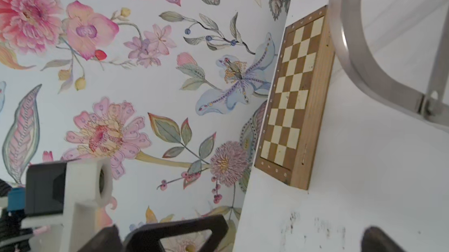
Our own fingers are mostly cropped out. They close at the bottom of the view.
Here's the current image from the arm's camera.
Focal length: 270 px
gripper tip distance to the brown-and-cream chessboard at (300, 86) = 31 cm.
